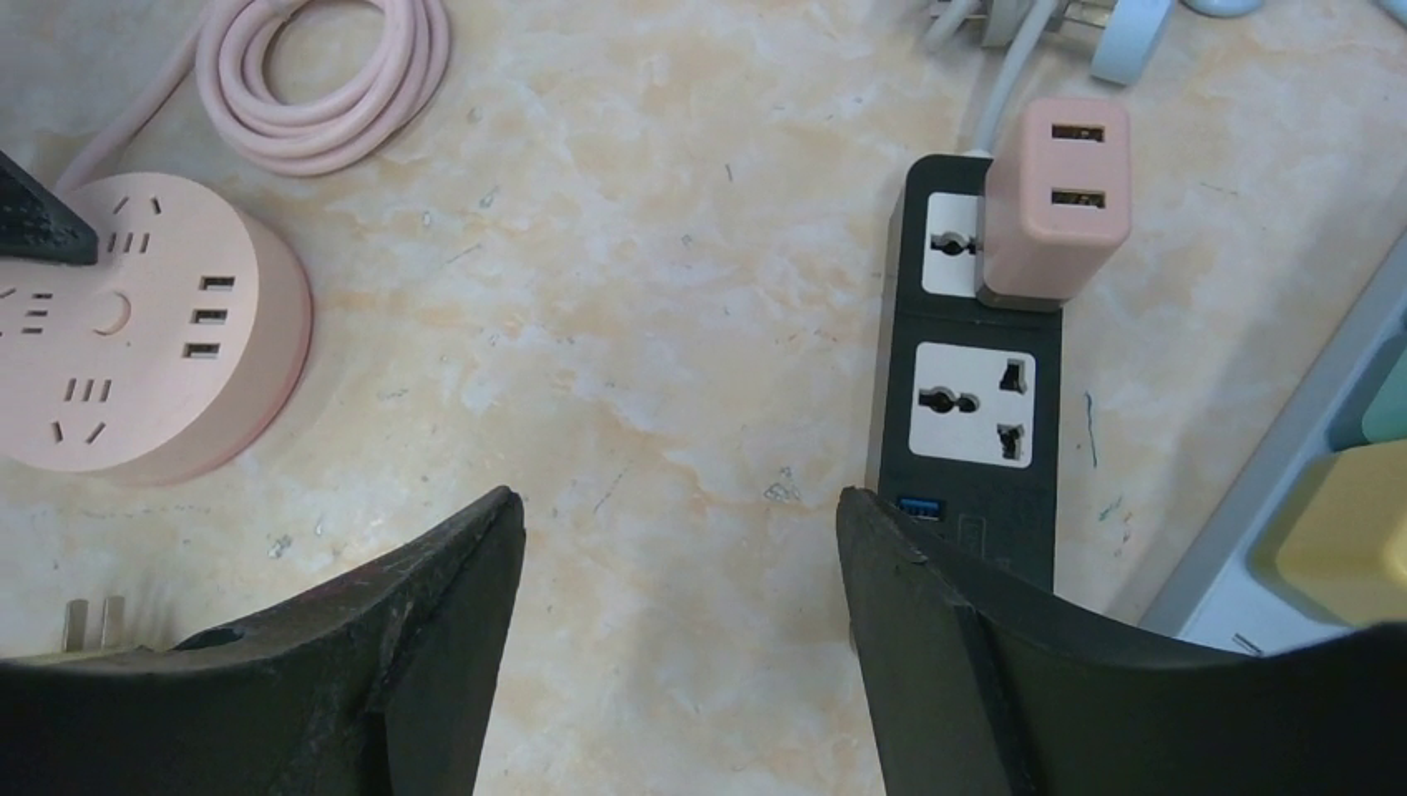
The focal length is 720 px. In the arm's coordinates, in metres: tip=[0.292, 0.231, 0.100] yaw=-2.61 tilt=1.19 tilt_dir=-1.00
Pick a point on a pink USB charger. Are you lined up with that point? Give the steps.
Pink USB charger: at (1049, 199)
Spot straight below the gripper: (714, 549)
Offset right in the picture ≈ 0.086 m
Offset up in the picture ≈ 0.073 m
Picture right, in the arm's axes = (cos(yaw), sin(yaw)) = (cos(-2.61), sin(-2.61)) = (-0.862, -0.507)
Picture up, in the arm's axes = (-sin(yaw), cos(yaw)) = (0.507, -0.862)
Move = offset right × picture right + offset up × picture up = 0.086 × (-0.862, -0.507) + 0.073 × (0.507, -0.862) = (-0.037, -0.107) m
Goal = tip + move = (0.292, 0.231) + (-0.037, -0.107) = (0.255, 0.124) m
Distance to move = √((-0.037)² + (-0.107)²) = 0.113 m
Lined up (within 0.02 m)? 0.113 ≥ 0.02, so no
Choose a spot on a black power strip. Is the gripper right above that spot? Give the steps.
Black power strip: at (971, 415)
Spot straight below the gripper: (714, 549)
Offset right in the picture ≈ 0.075 m
Offset up in the picture ≈ 0.033 m
Picture right, in the arm's axes = (cos(yaw), sin(yaw)) = (cos(-2.61), sin(-2.61)) = (-0.862, -0.507)
Picture up, in the arm's axes = (-sin(yaw), cos(yaw)) = (0.507, -0.862)
Move = offset right × picture right + offset up × picture up = 0.075 × (-0.862, -0.507) + 0.033 × (0.507, -0.862) = (-0.048, -0.066) m
Goal = tip + move = (0.292, 0.231) + (-0.048, -0.066) = (0.244, 0.165) m
Distance to move = √((-0.048)² + (-0.066)²) = 0.082 m
Lined up (within 0.02 m)? 0.082 ≥ 0.02, so no
